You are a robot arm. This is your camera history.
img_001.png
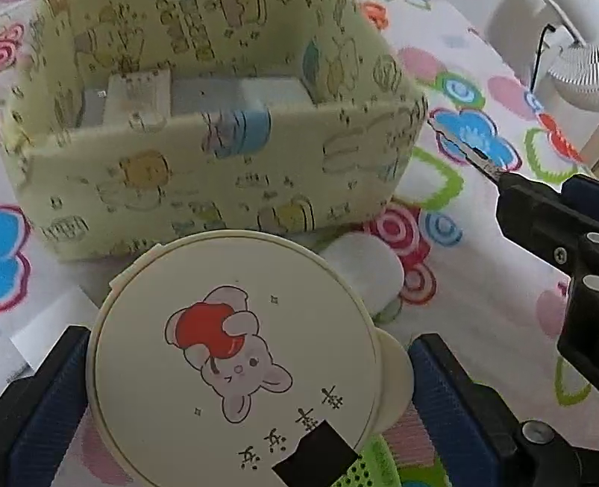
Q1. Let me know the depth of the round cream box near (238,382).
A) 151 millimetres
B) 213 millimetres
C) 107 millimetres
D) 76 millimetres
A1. C) 107 millimetres

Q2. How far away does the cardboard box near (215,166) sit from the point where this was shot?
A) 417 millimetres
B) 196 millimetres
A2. B) 196 millimetres

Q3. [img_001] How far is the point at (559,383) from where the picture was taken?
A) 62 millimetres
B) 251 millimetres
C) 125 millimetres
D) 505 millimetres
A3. B) 251 millimetres

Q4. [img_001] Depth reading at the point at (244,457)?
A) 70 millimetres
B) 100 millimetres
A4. B) 100 millimetres

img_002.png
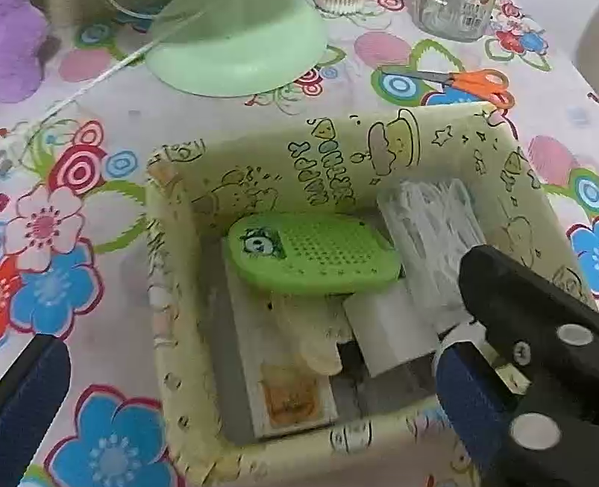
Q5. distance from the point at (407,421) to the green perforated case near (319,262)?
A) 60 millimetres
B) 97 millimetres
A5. B) 97 millimetres

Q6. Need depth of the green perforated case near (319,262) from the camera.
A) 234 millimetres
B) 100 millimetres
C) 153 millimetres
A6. A) 234 millimetres

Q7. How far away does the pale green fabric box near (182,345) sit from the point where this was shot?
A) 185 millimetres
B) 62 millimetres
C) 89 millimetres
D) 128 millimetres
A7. A) 185 millimetres

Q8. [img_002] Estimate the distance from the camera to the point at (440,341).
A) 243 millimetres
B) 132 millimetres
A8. A) 243 millimetres

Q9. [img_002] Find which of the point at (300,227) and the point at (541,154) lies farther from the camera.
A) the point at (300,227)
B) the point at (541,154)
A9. B) the point at (541,154)

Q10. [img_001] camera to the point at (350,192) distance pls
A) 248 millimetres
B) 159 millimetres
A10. A) 248 millimetres

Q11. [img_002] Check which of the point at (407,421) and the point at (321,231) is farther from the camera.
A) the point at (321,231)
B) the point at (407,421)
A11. A) the point at (321,231)

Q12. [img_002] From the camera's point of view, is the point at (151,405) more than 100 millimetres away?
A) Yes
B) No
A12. A) Yes

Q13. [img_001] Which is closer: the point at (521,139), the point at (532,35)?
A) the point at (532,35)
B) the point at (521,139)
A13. B) the point at (521,139)

